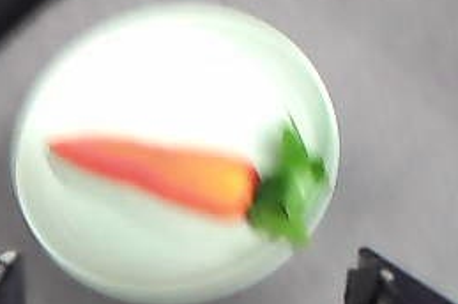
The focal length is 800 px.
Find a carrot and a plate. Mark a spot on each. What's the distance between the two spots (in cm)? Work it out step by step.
Carrot: pixel (214, 184), depth ≈ 47.9 cm
Plate: pixel (174, 75), depth ≈ 54.3 cm
Gap in the image plane ≈ 7.4 cm
Depth gap = 54.3 − 47.9 = 6.4 cm
Total distance = √(gap in the image plane² + depth gap²) = √(7.4² + 6.4²) = 9.8 cm
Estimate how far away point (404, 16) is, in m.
0.550
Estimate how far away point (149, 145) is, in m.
0.511
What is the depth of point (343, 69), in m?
0.536
